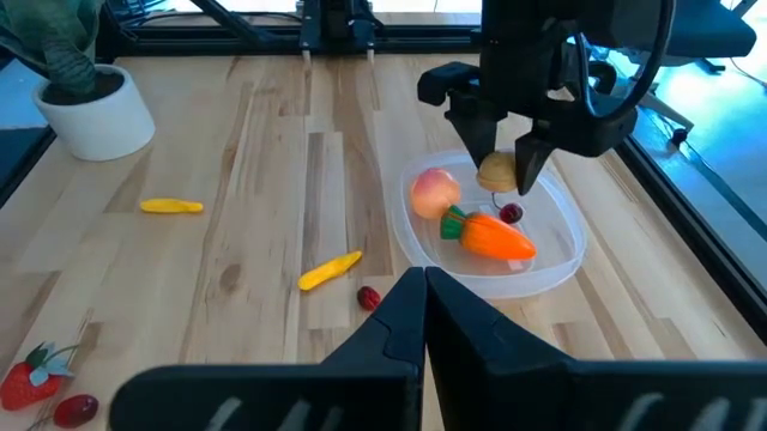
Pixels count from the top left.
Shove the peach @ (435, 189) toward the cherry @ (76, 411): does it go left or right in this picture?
left
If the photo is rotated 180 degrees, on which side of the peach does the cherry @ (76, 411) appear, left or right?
right
